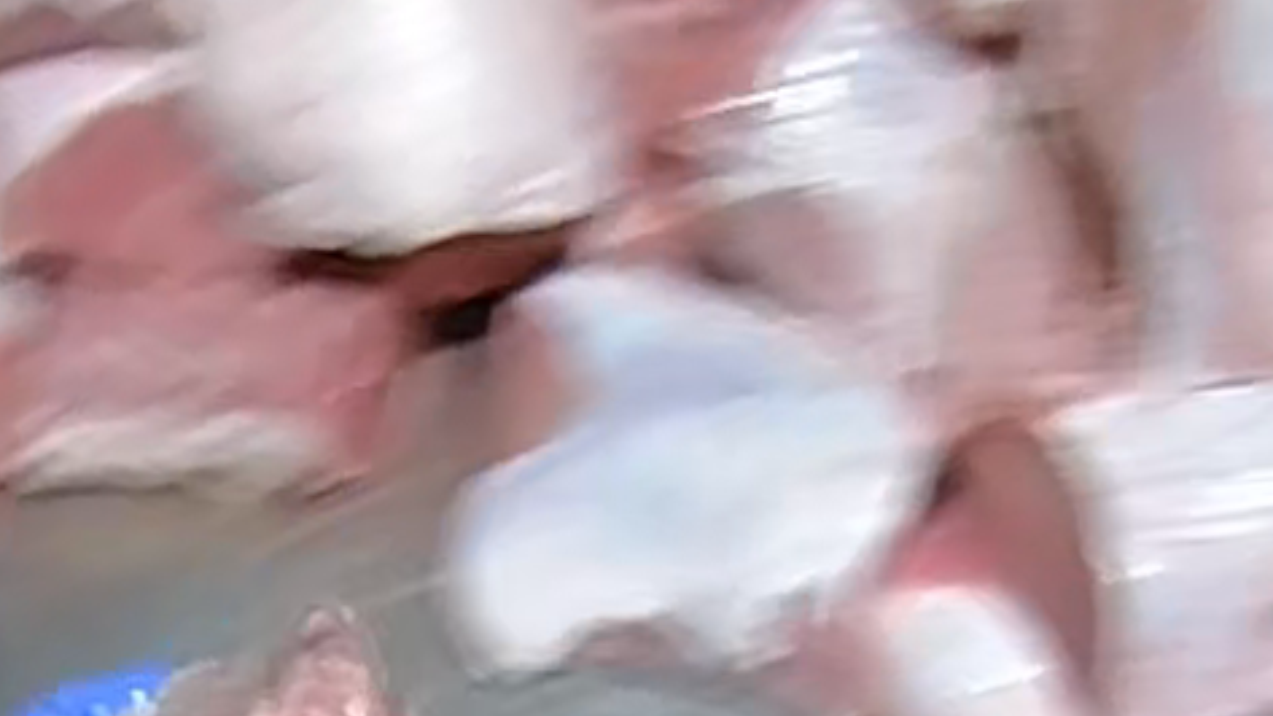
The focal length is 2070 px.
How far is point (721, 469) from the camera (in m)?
0.66
